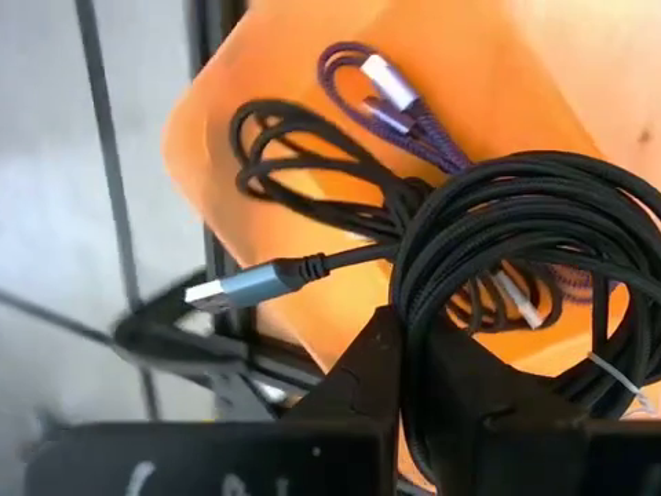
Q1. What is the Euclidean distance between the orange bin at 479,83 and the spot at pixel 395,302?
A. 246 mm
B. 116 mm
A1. B.

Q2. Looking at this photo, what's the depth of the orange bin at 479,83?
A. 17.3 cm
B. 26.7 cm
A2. A.

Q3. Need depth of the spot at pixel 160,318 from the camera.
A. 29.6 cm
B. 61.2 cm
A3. A.

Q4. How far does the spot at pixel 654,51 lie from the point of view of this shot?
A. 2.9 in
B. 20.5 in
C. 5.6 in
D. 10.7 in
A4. C.

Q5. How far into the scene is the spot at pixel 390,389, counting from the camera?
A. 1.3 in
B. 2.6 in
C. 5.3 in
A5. B.

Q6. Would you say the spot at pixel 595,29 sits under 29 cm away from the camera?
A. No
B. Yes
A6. B.

